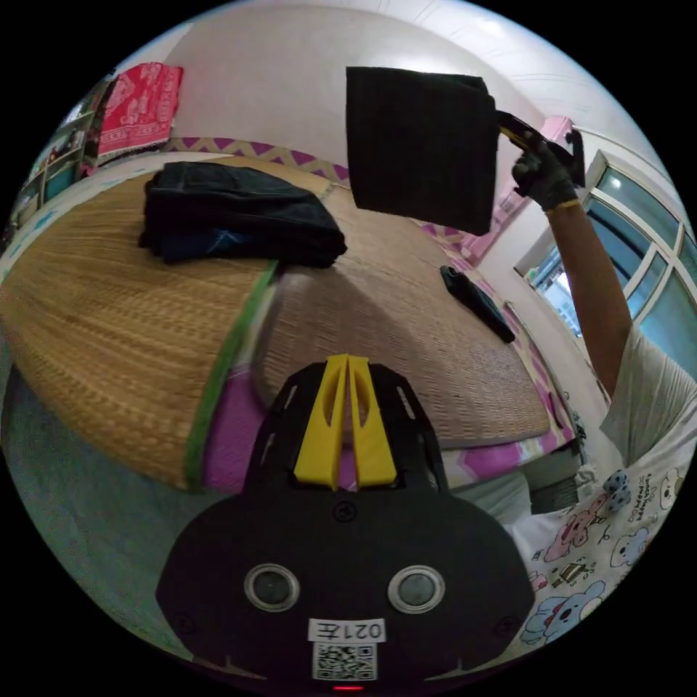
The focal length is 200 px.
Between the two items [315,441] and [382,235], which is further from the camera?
[382,235]

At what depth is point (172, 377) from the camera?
0.490ft

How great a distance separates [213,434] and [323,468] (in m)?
0.148

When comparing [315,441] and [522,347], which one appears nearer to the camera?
[315,441]

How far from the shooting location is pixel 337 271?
425 millimetres

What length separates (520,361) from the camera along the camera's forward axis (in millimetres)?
683

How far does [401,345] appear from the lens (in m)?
0.360

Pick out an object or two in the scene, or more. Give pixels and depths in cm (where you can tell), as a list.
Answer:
- woven mat (406,340): 37.7 cm
- jeans (421,145)

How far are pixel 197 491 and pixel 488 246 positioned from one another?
242.2cm

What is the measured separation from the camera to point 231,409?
6.69 inches

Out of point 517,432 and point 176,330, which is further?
point 517,432

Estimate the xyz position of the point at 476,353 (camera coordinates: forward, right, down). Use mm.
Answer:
(495, 332, 1)

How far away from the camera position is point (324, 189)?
1.051m

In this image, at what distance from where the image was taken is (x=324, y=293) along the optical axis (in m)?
0.350

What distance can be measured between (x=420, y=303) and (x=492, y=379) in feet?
0.910

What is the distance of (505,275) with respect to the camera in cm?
145.0

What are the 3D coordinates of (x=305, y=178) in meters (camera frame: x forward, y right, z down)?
(1.099, -0.341, -1.225)

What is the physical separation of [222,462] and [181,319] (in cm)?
16.6
